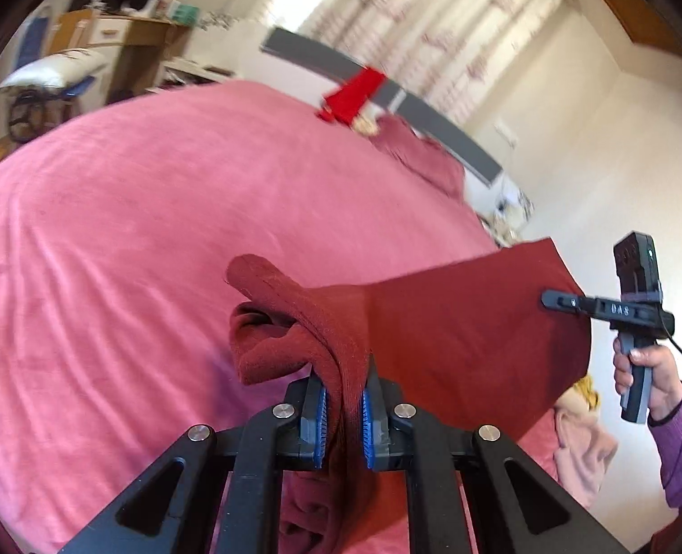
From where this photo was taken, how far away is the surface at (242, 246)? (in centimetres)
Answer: About 33.6 cm.
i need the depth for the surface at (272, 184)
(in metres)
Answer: Maybe 0.484 m.
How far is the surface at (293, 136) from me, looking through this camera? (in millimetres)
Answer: I'd say 771 mm.
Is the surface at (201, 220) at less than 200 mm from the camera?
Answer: no
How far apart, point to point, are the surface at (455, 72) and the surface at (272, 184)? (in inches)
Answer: Somewhere around 69.3 in.
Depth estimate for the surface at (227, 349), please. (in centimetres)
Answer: Around 23.6 cm.
